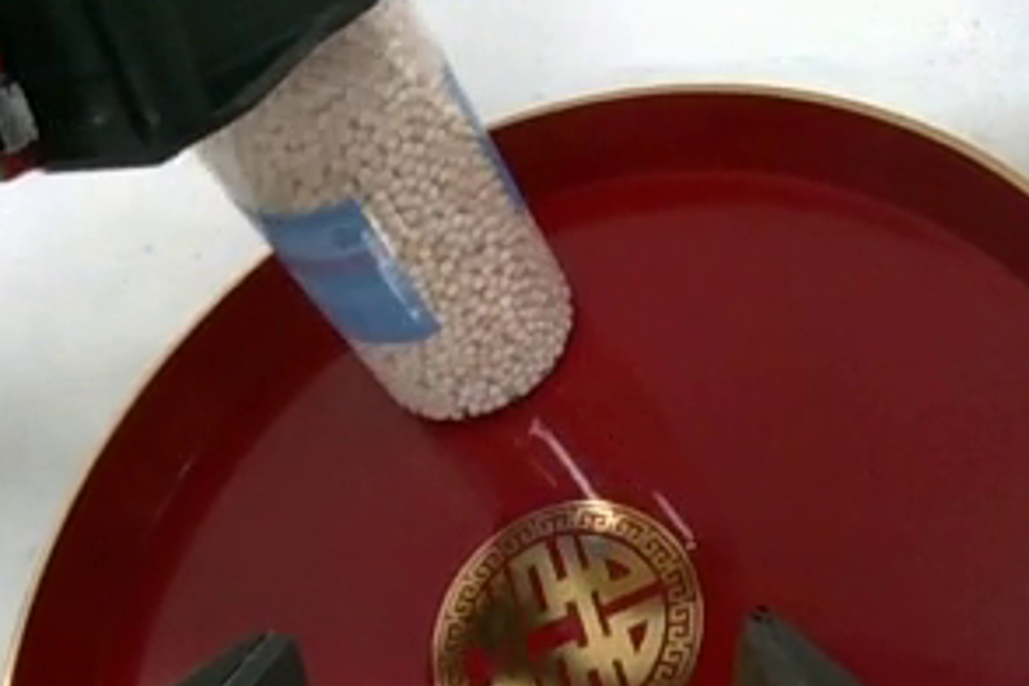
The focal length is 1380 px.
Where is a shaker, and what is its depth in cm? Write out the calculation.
Location: (418, 222)
Endpoints: (228, 193), (446, 68)
Size in pixels = sqrt((446 - 228)^2 + (193 - 68)^2) = 251 px
Actual size ≈ 5.8 cm
Distance from the camera = focal length * actual size / size in pixels = 1380 * 5.8 / 251 = 31.9 cm
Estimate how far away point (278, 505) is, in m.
0.39
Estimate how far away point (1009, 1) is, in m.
0.38
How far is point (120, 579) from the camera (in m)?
0.39
